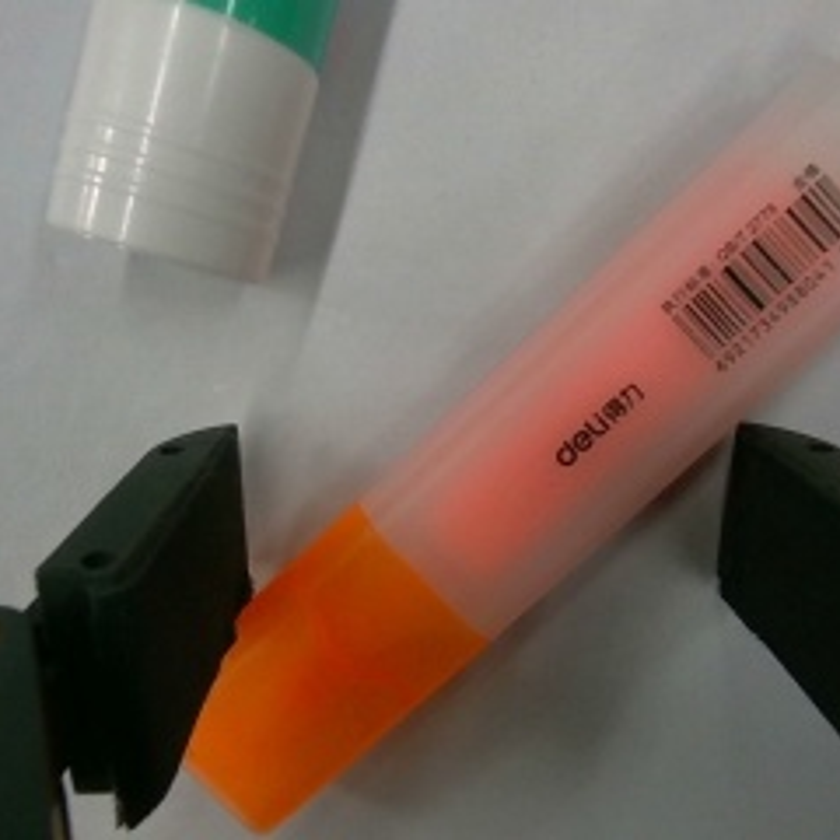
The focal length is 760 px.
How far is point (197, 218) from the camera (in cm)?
8.1
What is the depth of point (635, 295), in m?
0.087
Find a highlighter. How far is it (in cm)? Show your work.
Pixel: (817, 208)
Edge pixels: (504, 363), (639, 505)
Span in the image = √((639 - 504)² + (505 - 363)²) = 196 px
Actual span ≈ 2.3 cm
Distance from the camera = focal length · actual span / span in the image = 760 · 2.3 / 196 = 8.9 cm
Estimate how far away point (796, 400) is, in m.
0.100
